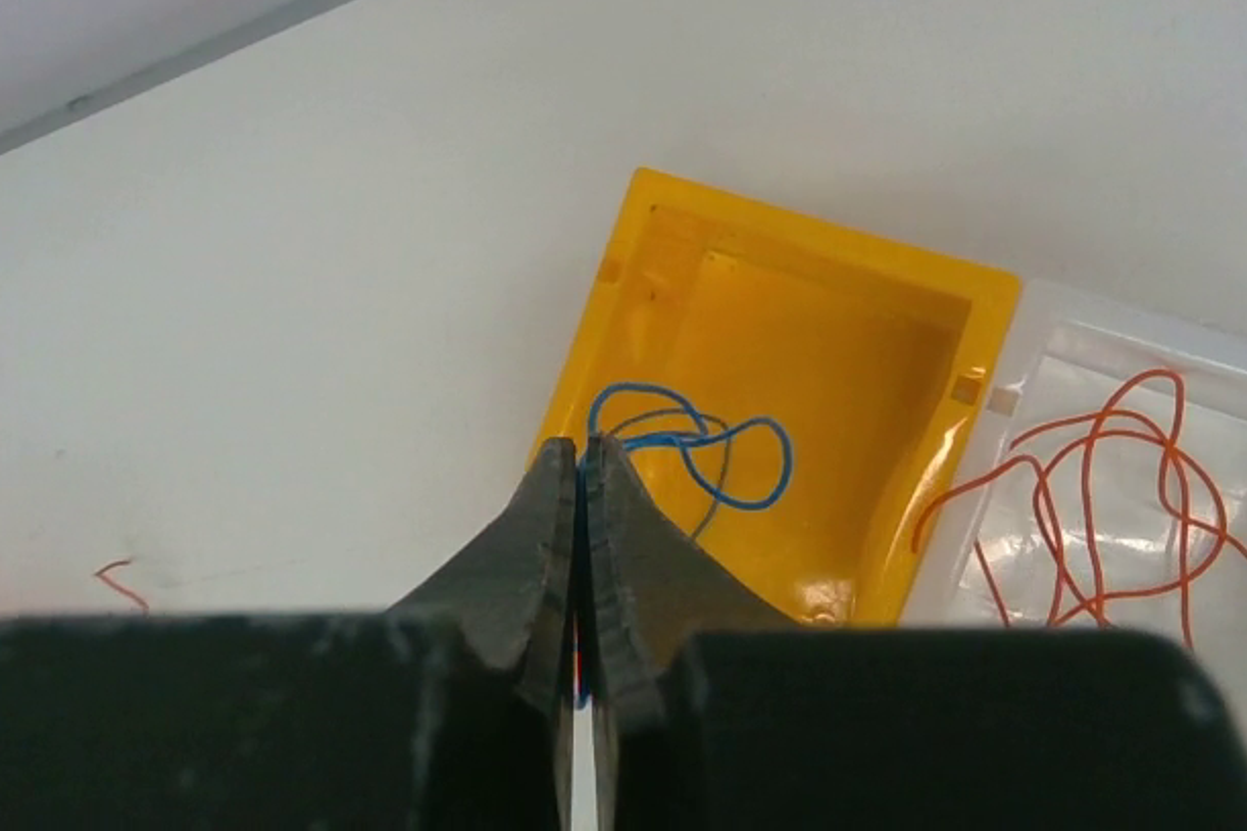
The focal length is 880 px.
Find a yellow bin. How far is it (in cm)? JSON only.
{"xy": [803, 321], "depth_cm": 33.6}
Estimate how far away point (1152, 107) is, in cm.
30.6
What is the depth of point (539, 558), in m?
0.09
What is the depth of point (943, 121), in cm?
33.0
